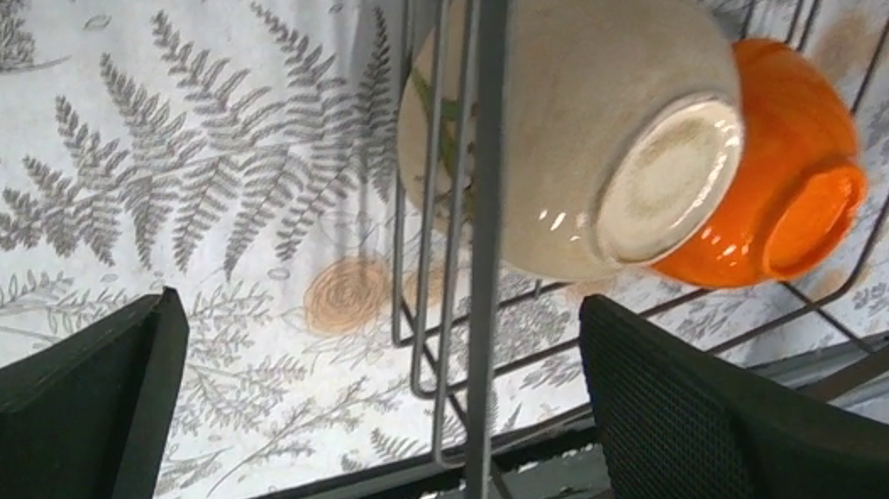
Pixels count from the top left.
Q: Relative to the gripper, how far over to the left or right is the beige bowl near <620, 92>? Measure in centimetres. Reply in plain English.
A: 6.6 centimeters to the right, approximately.
Q: Relative to the gripper, how far over to the left or right is the orange bowl near <781, 222>? Measure in centimetres. Reply in plain English.
A: 15.4 centimeters to the right, approximately.
Q: If the end effector travels 10 centimeters straight along where it's pointed, does it stop short of the beige bowl near <620, 92>?
A: No
